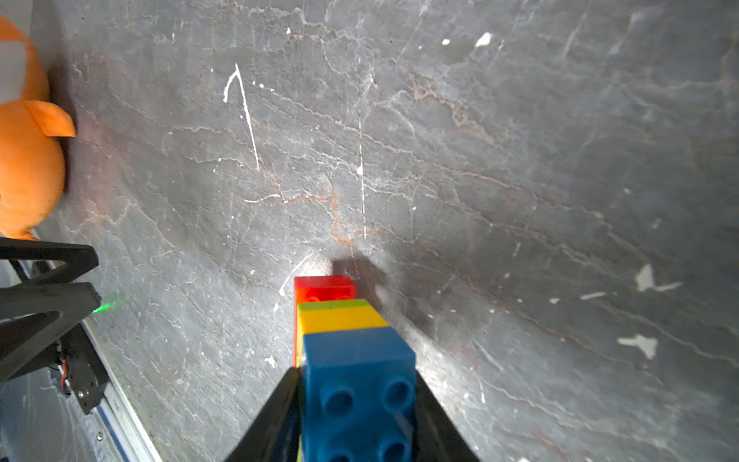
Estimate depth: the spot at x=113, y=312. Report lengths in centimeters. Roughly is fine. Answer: 29 centimeters
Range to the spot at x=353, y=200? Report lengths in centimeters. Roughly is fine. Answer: 15 centimeters
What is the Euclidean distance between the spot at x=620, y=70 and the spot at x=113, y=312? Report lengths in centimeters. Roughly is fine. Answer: 44 centimeters
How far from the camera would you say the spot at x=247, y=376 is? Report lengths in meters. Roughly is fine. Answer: 0.20 meters
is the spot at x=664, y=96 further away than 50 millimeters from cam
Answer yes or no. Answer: Yes
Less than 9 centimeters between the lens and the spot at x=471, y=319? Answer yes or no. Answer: No
